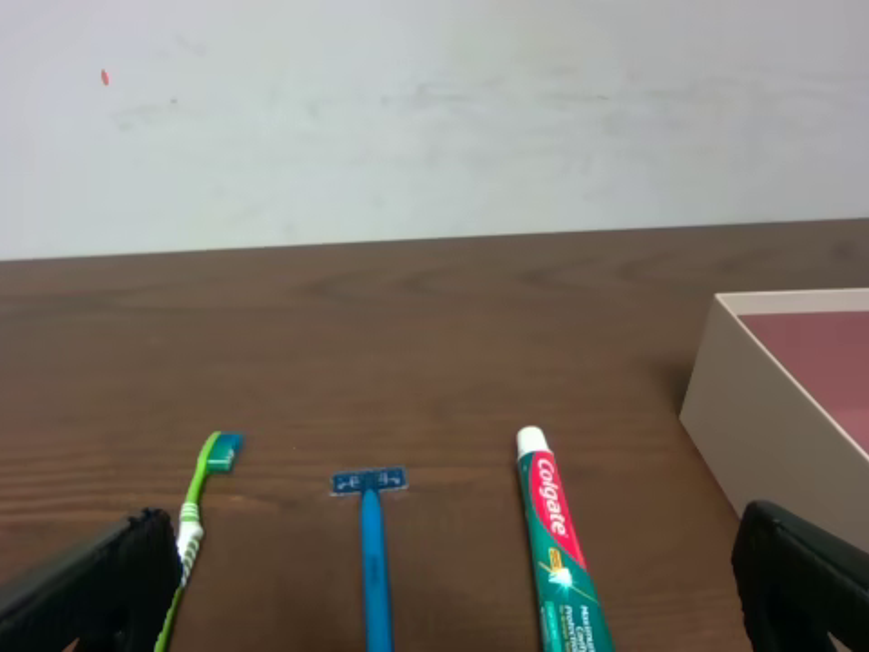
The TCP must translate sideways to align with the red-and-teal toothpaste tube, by 56 millimeters to the right.
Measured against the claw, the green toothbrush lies left.
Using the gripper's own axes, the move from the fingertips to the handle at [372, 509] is 35 millimeters to the left, 140 millimeters down and 154 millimeters forward.
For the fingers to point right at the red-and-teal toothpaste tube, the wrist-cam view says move down.
